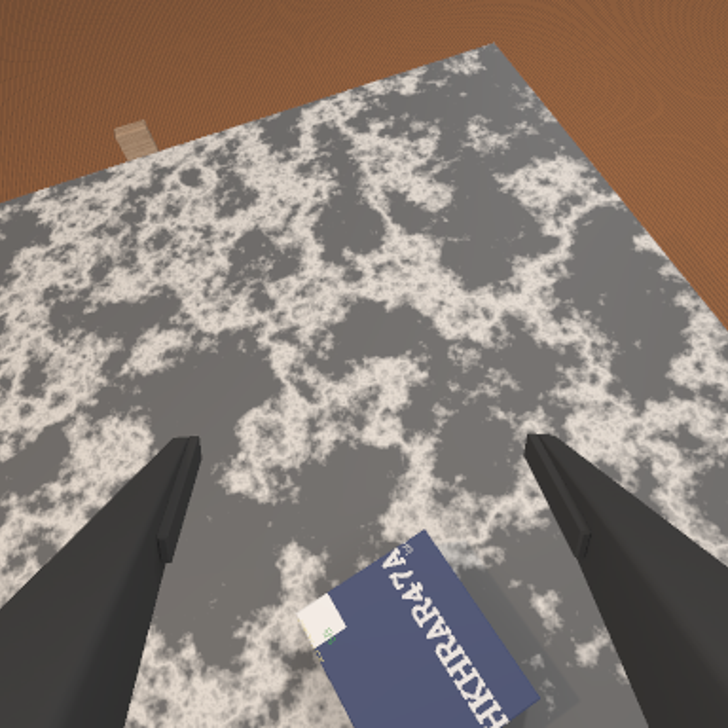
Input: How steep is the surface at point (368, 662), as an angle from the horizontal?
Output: 0 degrees.
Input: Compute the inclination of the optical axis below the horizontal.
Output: 60 degrees.
